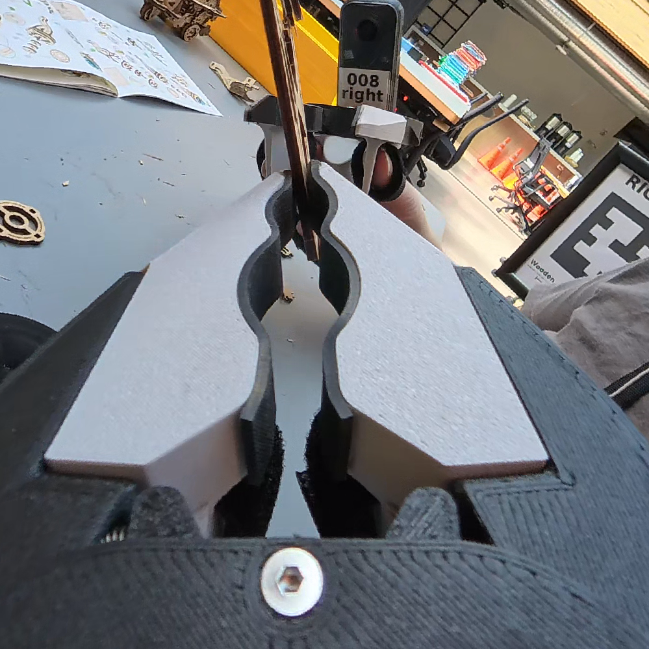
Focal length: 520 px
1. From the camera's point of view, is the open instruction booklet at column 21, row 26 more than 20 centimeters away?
Yes.
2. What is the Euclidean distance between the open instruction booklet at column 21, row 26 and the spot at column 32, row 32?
Around 0.7 centimeters, point to point.
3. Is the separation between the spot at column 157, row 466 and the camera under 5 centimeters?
No.
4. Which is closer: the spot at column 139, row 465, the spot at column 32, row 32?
the spot at column 139, row 465
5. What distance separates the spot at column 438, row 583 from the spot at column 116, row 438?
It's about 4.2 centimeters.
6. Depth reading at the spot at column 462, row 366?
8.0 centimeters, roughly.
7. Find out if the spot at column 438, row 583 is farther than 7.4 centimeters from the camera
No.
